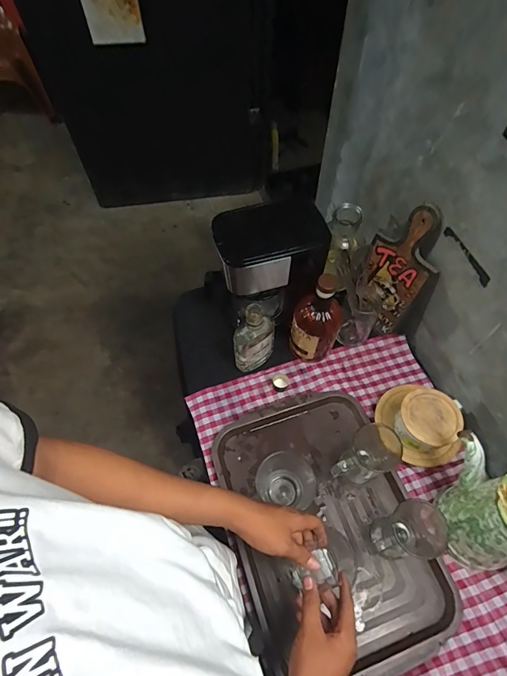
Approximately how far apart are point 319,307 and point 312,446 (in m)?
0.269

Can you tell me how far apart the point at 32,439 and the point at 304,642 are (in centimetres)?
37.6

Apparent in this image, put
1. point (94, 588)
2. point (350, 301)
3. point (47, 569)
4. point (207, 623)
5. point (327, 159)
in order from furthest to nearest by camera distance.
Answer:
point (327, 159)
point (350, 301)
point (207, 623)
point (94, 588)
point (47, 569)

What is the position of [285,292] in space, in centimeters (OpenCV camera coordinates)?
(6.7, -9.4, 80.3)

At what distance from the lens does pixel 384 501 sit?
27.16 inches

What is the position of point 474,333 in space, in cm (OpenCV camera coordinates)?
(38.8, -0.7, 67.3)

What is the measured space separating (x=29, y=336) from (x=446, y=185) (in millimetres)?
1731

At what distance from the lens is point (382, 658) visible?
56.0cm

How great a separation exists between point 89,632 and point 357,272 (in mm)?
683

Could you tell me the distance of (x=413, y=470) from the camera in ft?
2.344

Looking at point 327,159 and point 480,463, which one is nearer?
point 480,463

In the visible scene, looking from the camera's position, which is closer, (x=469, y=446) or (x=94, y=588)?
(x=94, y=588)

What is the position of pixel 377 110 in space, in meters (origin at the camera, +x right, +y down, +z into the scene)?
(0.262, -0.481, 0.812)

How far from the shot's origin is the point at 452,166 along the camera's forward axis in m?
0.627

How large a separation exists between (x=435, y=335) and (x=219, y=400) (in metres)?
0.463

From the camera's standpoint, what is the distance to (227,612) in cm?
36.1

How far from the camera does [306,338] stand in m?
0.767

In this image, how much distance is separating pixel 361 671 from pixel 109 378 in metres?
1.342

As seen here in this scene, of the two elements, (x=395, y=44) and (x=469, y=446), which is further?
(x=395, y=44)

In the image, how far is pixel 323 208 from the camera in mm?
1175

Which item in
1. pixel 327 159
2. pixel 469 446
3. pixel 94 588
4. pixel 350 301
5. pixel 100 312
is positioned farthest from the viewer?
pixel 100 312

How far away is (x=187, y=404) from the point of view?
790 millimetres

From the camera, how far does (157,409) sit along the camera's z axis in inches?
60.56
